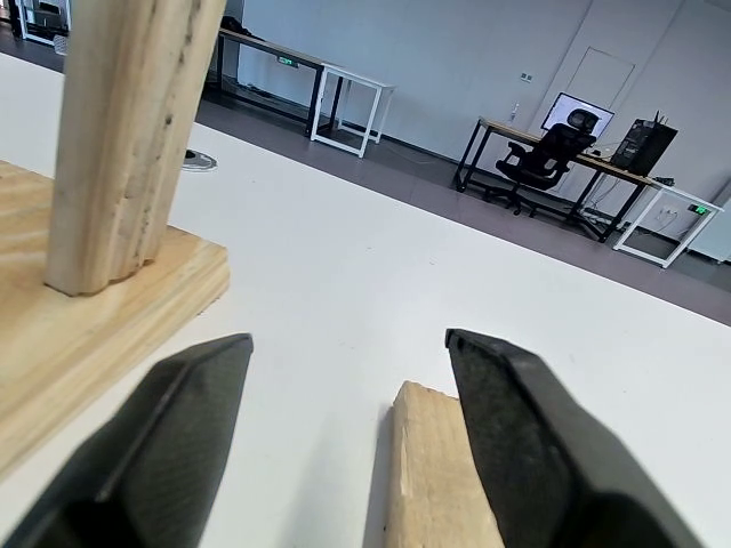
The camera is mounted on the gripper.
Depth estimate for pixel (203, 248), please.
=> About 19.6 cm.
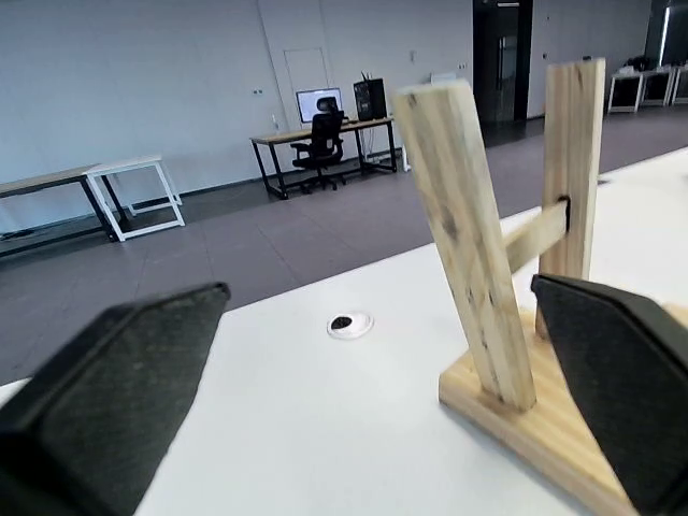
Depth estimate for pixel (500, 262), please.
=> About 18.2 cm.
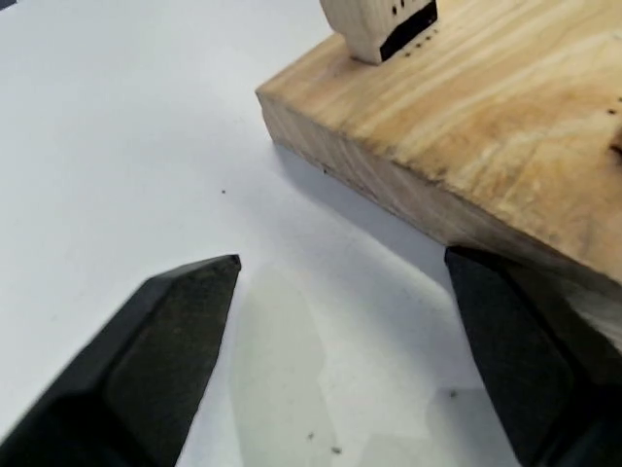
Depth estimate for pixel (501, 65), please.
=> About 9.2 cm.
